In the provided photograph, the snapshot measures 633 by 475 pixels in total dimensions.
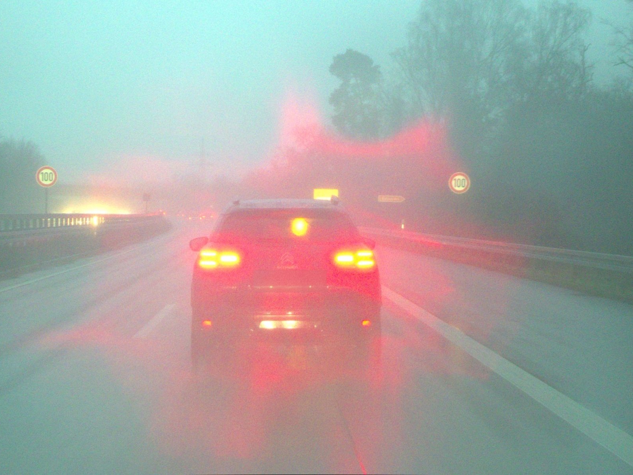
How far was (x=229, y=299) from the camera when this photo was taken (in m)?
11.5

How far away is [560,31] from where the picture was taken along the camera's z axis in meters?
47.2

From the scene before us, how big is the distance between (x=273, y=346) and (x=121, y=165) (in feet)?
121

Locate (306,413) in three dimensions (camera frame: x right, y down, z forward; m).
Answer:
(-0.08, 1.48, 11.46)

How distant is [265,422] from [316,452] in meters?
0.50

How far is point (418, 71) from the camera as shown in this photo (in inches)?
1885

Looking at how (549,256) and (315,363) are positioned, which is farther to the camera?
(549,256)

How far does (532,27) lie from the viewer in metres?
47.2

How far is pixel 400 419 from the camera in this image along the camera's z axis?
37.8 feet

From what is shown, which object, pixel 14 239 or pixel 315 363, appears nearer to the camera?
pixel 315 363

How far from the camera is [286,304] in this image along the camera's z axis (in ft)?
37.7

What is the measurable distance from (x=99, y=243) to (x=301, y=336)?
36932 mm

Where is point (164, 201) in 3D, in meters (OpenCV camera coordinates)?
(-5.37, -1.28, 47.96)

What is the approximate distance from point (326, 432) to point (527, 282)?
1453 inches

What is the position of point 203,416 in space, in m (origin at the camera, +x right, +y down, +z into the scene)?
(-0.96, 1.50, 11.46)

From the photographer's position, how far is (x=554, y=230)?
4760 cm

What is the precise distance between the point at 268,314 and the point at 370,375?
1.02 m

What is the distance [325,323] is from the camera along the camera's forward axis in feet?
37.7

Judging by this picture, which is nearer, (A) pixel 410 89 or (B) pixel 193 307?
(B) pixel 193 307

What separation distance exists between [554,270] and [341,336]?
37088mm

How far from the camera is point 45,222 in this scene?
47.3 metres
